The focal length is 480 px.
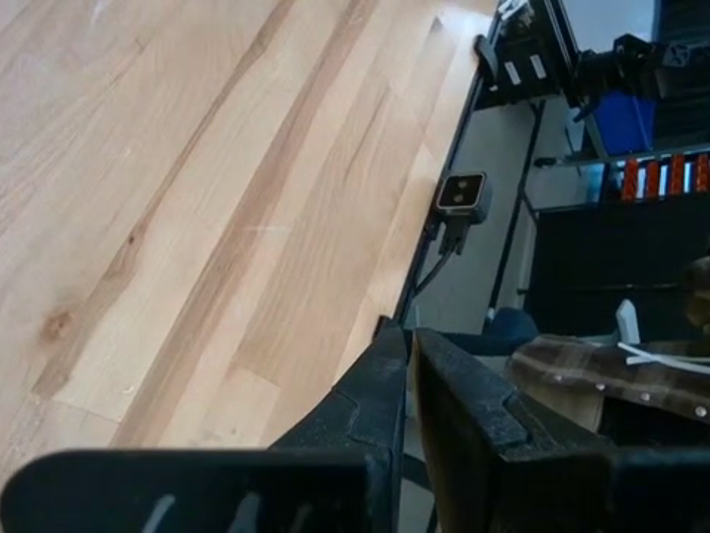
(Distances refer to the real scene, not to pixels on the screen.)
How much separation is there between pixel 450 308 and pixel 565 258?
1026mm

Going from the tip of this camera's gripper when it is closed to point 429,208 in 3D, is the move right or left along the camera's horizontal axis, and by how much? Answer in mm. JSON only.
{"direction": "right", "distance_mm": 62}

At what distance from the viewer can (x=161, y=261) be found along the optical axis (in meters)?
0.270

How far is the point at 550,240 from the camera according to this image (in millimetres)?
2821

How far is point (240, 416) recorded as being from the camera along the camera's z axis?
0.305 meters

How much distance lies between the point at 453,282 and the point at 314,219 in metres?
1.805

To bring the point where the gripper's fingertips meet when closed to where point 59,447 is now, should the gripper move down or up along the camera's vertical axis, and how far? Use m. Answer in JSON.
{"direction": "down", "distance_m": 0.066}

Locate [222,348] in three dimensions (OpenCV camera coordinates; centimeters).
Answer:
(-8.2, 5.1, 29.7)

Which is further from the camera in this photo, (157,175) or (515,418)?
(157,175)

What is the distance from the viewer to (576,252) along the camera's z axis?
2684mm

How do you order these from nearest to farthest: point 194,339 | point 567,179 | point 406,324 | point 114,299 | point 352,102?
point 114,299 < point 194,339 < point 352,102 < point 406,324 < point 567,179

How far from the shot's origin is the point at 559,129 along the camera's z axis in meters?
3.218

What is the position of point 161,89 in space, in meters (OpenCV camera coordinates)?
(-0.108, -0.099, 0.272)

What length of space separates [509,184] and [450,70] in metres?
2.233

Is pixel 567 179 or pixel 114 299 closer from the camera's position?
pixel 114 299

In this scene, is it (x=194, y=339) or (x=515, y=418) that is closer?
(x=515, y=418)

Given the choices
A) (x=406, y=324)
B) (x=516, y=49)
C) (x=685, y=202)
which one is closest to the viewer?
(x=406, y=324)

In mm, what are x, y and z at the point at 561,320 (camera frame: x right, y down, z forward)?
(1072, 281, 2453)

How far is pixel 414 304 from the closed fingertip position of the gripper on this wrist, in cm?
36.5

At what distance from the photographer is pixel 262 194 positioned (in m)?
0.323

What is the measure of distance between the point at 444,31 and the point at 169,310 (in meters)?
0.416

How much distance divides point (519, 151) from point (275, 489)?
9.660 ft

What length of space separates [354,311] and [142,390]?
0.177 meters

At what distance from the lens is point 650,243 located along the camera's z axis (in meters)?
2.484

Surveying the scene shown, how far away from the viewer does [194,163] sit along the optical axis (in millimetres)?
287

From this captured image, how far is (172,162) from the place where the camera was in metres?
0.275

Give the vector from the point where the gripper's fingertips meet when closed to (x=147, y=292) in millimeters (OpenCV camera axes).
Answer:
(-126, -6, 154)
